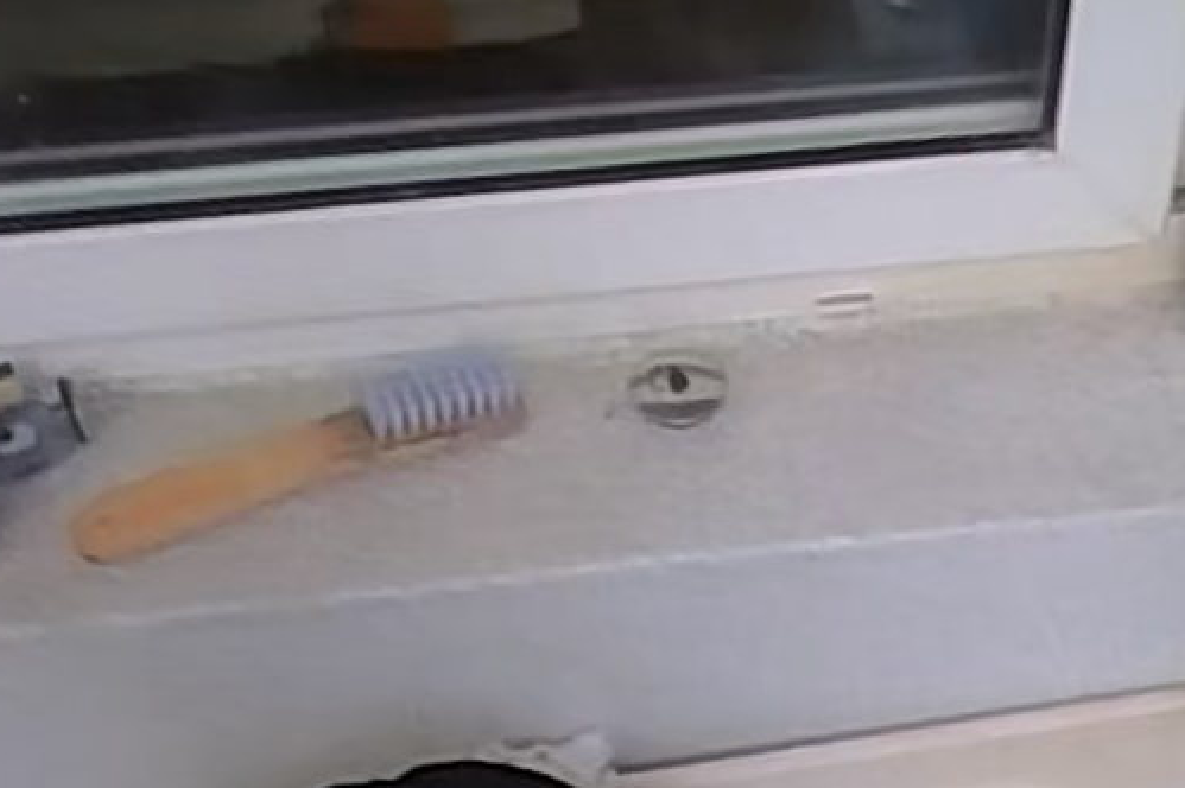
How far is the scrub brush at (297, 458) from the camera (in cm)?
77.9
